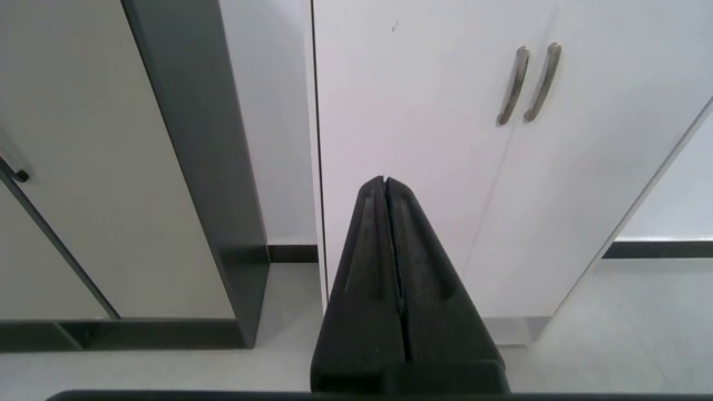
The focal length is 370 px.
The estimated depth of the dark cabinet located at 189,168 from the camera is 51.3 cm.
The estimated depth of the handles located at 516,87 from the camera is 41.2 cm.
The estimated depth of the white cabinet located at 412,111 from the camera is 44.0 cm.
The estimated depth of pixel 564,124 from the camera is 46.3 cm.
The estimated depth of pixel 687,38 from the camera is 39.8 cm.
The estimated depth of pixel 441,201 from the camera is 54.4 cm.
